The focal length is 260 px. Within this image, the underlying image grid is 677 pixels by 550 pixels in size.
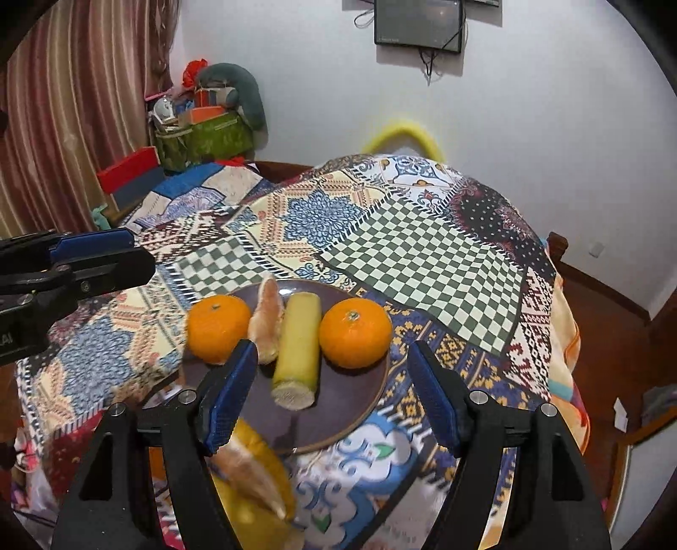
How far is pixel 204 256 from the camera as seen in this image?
31.6cm

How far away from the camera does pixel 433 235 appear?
0.374 metres

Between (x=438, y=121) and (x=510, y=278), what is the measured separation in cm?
103.7

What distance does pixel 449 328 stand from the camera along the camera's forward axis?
0.262m

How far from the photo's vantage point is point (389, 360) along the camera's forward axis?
0.709ft

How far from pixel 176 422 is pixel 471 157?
1.373m

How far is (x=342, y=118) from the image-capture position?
1202 mm

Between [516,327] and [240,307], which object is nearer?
[240,307]

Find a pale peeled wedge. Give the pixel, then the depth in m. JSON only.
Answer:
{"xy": [265, 324], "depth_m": 0.219}

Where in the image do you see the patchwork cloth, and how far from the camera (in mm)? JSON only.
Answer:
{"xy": [415, 250], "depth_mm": 354}

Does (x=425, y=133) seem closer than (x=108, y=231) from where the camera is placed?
No

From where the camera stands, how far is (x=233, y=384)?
8.3cm

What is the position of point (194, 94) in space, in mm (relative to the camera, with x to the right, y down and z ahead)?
(-856, -1171, 1166)

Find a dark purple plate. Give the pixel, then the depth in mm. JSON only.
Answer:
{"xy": [351, 398], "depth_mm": 196}

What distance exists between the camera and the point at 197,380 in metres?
0.199

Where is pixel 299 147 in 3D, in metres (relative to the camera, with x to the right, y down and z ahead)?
(-0.189, -0.802, 1.436)

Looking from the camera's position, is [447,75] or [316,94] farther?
[316,94]

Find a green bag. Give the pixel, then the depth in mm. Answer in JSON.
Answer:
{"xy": [203, 140], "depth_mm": 1179}

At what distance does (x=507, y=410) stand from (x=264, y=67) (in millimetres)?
1727

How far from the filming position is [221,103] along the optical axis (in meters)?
1.189

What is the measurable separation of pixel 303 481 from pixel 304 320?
14.0 cm
